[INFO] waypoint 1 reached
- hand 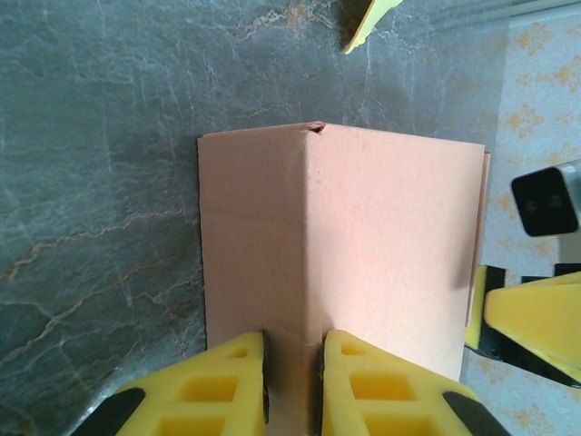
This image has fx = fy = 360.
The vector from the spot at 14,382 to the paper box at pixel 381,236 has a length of 0.095 m.
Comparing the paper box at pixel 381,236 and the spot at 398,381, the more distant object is the paper box at pixel 381,236.
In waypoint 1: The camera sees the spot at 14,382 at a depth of 0.071 m.
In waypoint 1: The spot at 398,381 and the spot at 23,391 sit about 0.076 m from each other.
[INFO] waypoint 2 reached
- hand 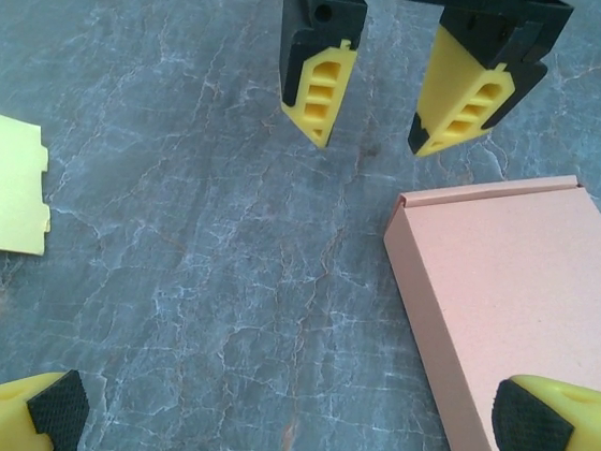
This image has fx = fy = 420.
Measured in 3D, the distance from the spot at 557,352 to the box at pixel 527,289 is 0.029 m.
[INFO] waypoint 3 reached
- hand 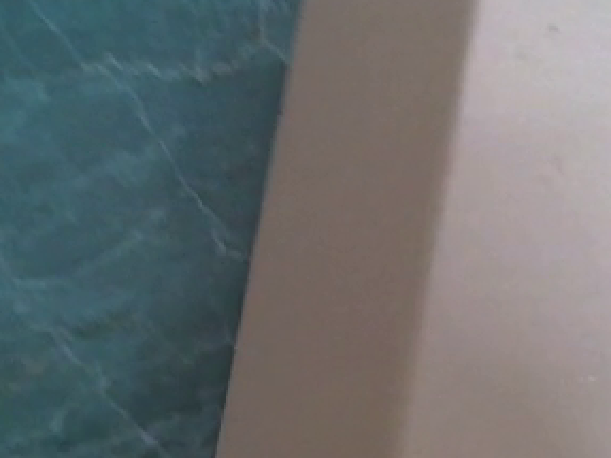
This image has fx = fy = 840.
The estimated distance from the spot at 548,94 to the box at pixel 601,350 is 0.025 m.
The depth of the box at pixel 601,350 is 0.080 m.
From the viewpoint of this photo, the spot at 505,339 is 0.075 m away.
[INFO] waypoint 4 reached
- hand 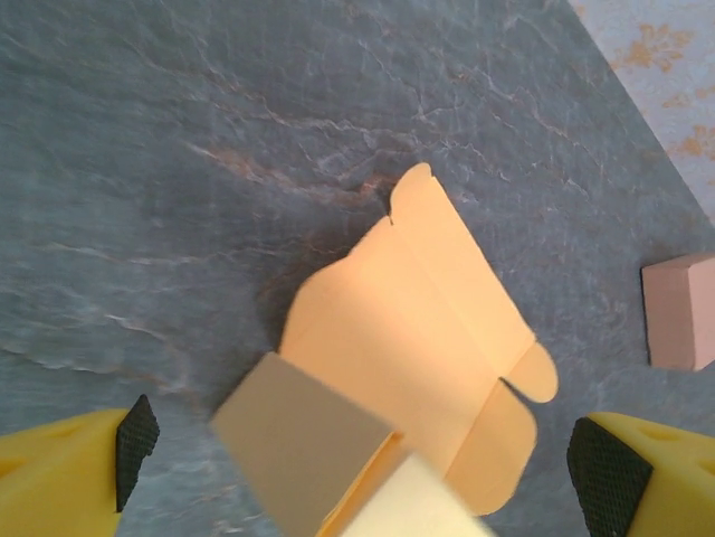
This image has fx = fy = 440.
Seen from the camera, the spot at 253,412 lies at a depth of 0.169 m.
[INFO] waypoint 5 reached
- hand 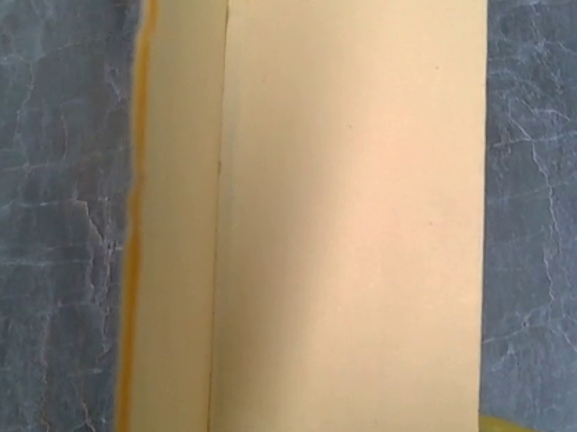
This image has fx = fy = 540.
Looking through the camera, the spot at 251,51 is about 0.076 m away.
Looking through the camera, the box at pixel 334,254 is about 0.074 m away.
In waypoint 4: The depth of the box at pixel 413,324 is 0.261 m.
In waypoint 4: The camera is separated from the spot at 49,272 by 0.160 m.
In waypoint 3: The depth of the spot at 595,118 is 0.080 m.
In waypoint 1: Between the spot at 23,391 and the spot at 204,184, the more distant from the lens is the spot at 204,184.
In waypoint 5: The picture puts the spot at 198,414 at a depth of 0.069 m.
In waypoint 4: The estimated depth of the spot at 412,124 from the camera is 0.270 m.
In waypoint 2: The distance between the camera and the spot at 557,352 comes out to 0.181 m.
